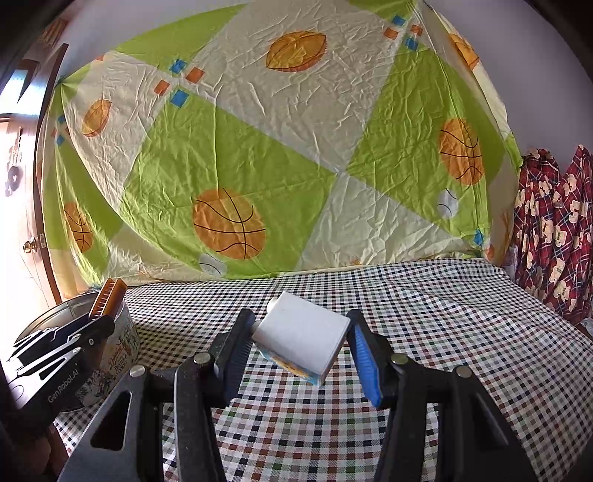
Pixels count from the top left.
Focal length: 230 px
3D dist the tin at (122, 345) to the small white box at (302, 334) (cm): 27.2
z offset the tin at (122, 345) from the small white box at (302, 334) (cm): 11.5
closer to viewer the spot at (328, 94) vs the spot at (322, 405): spot at (322, 405)
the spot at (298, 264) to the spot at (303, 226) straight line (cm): 8.5
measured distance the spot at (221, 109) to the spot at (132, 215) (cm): 32.5
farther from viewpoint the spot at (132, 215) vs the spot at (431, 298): spot at (132, 215)
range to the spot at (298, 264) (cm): 49.2
